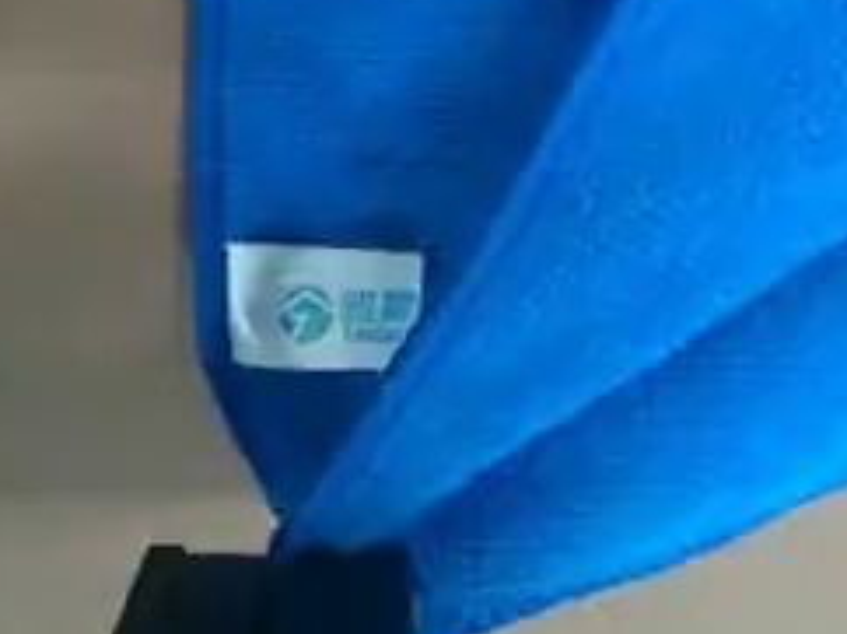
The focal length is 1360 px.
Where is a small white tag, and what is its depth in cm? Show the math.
Position in the image: (323, 309)
Endpoints: (325, 246), (325, 369)
Span in pixels = 369 − 246 = 123 px
True span ≈ 2.2 cm
Distance = focal length × true span / span in pixels = 1360 × 2.2 / 123 = 24.3 cm
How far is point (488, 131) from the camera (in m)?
0.231
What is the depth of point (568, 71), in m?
0.229
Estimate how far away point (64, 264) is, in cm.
23.1
